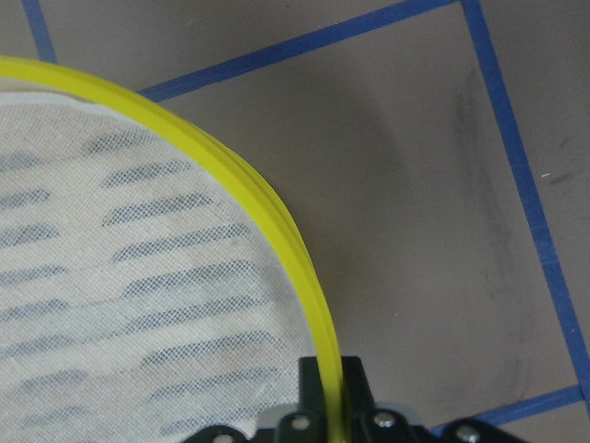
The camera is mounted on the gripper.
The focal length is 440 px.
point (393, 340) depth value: 0.254 m
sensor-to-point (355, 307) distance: 0.254 m
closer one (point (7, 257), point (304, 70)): point (7, 257)
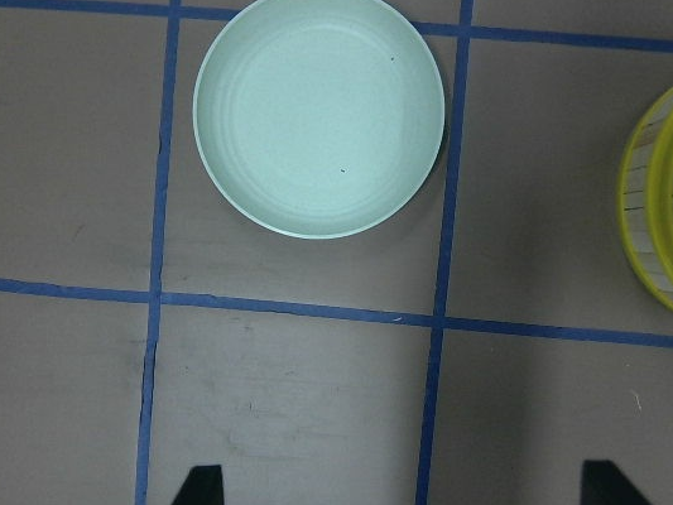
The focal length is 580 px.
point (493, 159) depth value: 0.479 m
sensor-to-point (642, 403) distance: 0.474 m
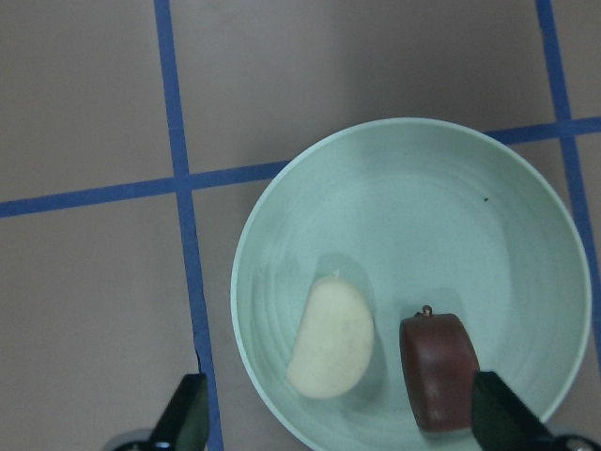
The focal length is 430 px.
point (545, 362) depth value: 0.249 m
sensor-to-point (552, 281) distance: 0.253 m
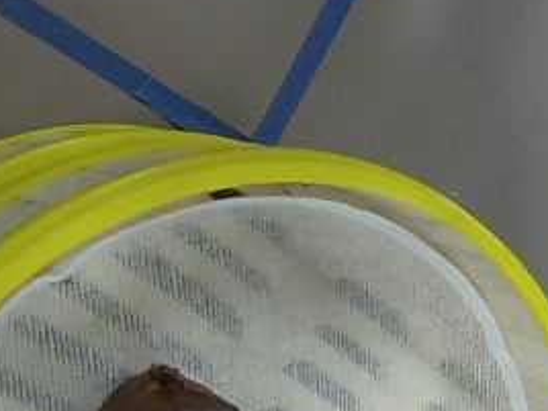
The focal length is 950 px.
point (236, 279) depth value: 0.252 m
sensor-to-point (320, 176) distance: 0.233 m
